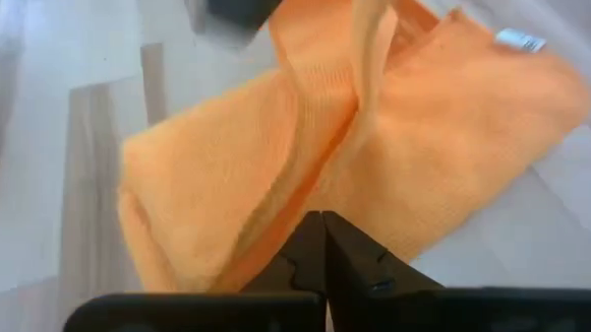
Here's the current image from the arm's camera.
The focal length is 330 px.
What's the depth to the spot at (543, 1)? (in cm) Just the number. 22.7
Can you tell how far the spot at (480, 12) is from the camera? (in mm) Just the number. 222
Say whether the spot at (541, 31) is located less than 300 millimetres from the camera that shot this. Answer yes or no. Yes
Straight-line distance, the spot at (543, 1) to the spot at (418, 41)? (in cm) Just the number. 11.0
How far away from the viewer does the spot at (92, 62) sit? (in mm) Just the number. 202
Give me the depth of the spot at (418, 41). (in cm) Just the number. 19.5
